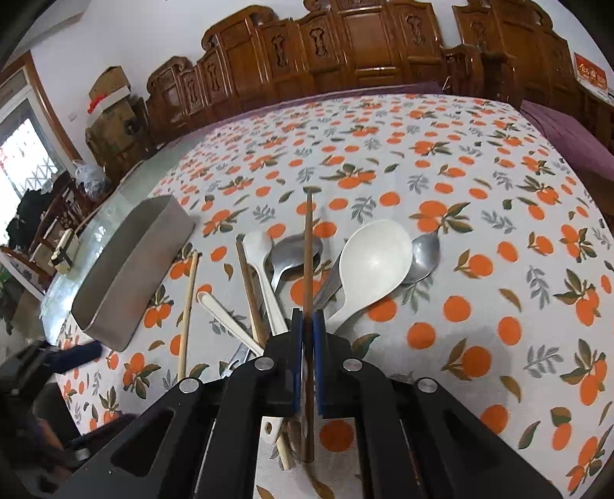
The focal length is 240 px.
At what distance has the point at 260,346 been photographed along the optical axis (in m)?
0.16

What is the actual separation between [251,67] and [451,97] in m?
1.15

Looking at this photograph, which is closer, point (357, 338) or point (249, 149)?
point (357, 338)

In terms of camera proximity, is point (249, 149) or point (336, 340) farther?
point (249, 149)

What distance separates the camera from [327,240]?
214 millimetres

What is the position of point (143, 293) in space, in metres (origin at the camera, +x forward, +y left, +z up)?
(0.227, 0.188, -0.048)

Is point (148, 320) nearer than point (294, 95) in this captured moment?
Yes

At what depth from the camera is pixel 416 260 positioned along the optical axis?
162 millimetres

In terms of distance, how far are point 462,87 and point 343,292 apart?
79.4 centimetres

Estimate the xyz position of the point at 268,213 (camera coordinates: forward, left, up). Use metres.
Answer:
(0.267, 0.043, 0.040)

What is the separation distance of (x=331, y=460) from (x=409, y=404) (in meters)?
0.08

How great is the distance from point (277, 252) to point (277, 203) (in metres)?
0.09

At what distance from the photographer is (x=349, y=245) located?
7.18 inches

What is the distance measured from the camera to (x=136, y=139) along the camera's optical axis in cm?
141.3

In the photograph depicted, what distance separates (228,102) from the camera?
1.24 meters

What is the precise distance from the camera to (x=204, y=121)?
4.544 feet

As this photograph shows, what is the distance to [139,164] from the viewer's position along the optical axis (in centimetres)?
87.7

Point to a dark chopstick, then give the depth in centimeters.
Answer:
[307,244], 16.7 centimeters

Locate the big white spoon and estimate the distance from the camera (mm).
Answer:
[373, 265], 167 mm
